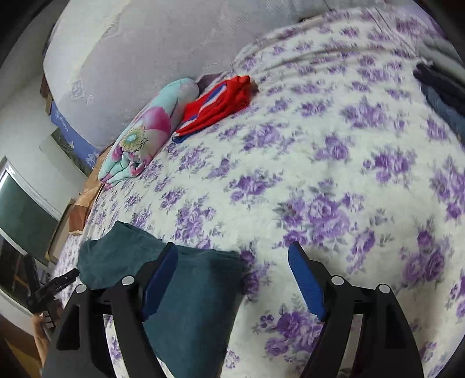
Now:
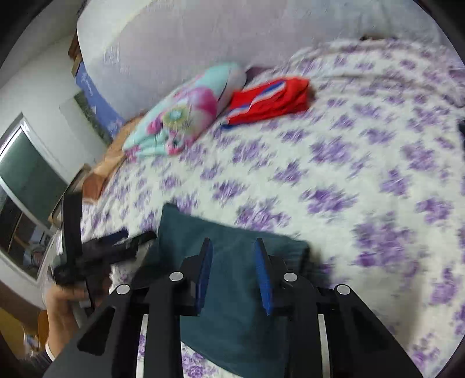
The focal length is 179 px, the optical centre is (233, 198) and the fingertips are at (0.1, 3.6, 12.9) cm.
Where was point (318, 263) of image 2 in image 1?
[239, 251]
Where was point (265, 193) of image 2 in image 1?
[199, 193]
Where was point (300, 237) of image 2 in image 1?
[221, 228]
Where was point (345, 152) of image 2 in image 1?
[275, 133]
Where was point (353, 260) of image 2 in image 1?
[277, 242]
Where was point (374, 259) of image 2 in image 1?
[303, 237]
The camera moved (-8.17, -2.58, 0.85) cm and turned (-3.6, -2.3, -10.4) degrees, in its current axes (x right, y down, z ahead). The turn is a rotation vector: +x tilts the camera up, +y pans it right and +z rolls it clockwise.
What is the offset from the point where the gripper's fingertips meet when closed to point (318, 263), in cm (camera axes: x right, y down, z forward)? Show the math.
In image 1: (239, 251)
Lens distortion: too large to triangulate
Depth ≈ 15.7 cm
Right of the camera ≈ 8.5 cm
Down from the camera ≈ 6.6 cm
Offset = (right, down, depth) - fingertips = (8.5, 6.6, 15.7) - (0.1, 3.6, 12.9) = (8.4, 3.0, 2.8) cm
Between the fingers? no
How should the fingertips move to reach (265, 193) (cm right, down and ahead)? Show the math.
In image 1: (199, 193)
Lens distortion: small
Without the rotation = (199, 193) rotated by (3.6, 2.3, 10.4) degrees = (209, 176)
Parallax in x = 209 - 265 = -56 px
Pixels from centre = 209 - 233 = -24 px
Depth = (focal length * move right - pixels from centre * move ahead) / parallax = (179 * (-8.17) - (-24) * 0.85) / (-56) = (-1462.43 - (-20.4)) / (-56) = -1442.03 / (-56) = 25.8 cm
Right of the camera = (x - centre x) * depth / focal length = (265 - 233) * 25.8 / 179 = 4.6 cm
Down from the camera = (y - centre y) * depth / focal length = (193 - 198) * 25.8 / 179 = -0.7 cm
Offset = (right, down, depth) - fingertips = (4.6, -0.7, 25.8) - (0.1, 3.6, 12.9) = (4.5, -4.3, 12.9) cm
Between the fingers? no
